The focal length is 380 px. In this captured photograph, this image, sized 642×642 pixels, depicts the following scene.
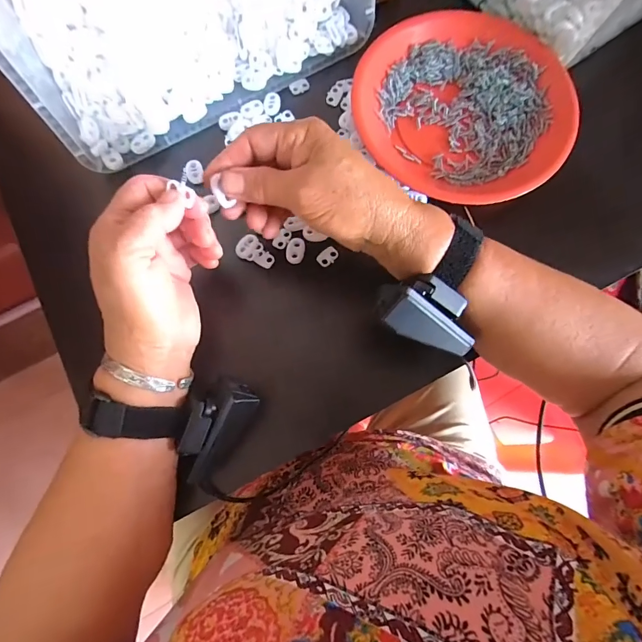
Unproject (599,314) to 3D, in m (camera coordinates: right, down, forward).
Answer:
(0.183, -0.004, 0.253)

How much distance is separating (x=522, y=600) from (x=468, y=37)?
17.52 inches

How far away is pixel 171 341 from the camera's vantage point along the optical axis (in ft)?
0.791

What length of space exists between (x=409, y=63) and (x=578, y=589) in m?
0.411

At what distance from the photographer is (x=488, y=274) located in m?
0.252

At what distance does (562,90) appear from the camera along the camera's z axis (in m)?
0.345

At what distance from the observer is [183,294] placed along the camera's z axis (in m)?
0.275

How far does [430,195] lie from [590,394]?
19.6 centimetres

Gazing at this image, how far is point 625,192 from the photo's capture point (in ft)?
1.464

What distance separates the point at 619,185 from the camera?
44.6 cm

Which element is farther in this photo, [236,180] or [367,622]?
[236,180]

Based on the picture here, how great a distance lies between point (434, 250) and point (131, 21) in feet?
1.084

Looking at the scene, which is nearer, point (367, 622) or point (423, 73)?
point (367, 622)

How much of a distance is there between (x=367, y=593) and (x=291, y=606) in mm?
40

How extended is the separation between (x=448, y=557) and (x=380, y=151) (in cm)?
30.7

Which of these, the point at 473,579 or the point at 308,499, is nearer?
the point at 473,579

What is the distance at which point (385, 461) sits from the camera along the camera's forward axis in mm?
359

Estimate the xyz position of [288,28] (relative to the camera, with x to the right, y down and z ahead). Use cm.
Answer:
(-3.0, -26.9, 35.6)

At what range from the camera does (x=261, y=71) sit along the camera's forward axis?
35.8 cm

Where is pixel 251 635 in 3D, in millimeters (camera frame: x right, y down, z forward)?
(-35, 158, 192)

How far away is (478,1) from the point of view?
0.386 m

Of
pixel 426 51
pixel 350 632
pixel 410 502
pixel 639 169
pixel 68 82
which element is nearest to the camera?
pixel 350 632

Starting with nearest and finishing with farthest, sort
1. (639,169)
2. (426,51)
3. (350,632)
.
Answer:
(350,632)
(426,51)
(639,169)
